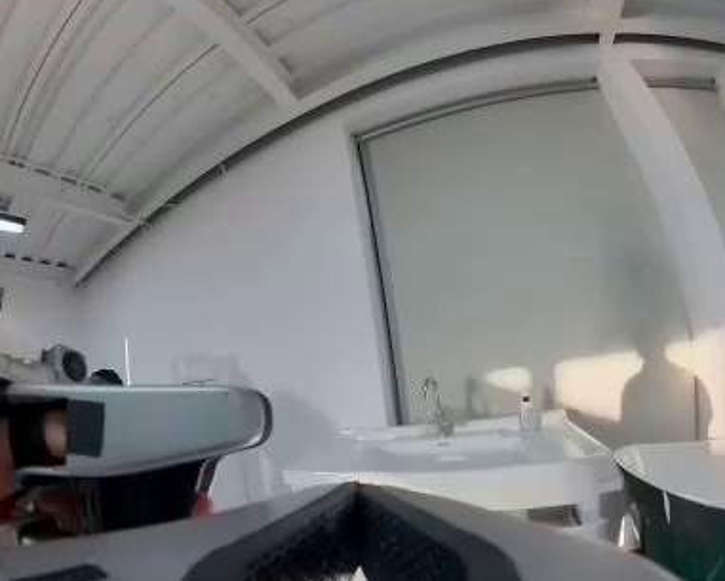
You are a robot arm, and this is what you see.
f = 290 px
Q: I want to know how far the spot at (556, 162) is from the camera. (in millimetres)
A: 1257mm.
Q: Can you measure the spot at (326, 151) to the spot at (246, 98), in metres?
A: 0.602m.
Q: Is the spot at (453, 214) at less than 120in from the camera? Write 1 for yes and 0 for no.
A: 1
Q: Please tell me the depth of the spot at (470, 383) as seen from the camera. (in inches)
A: 46.7in.
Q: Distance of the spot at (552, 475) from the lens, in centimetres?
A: 50.9cm.
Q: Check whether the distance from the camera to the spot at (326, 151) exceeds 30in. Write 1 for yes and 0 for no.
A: 1
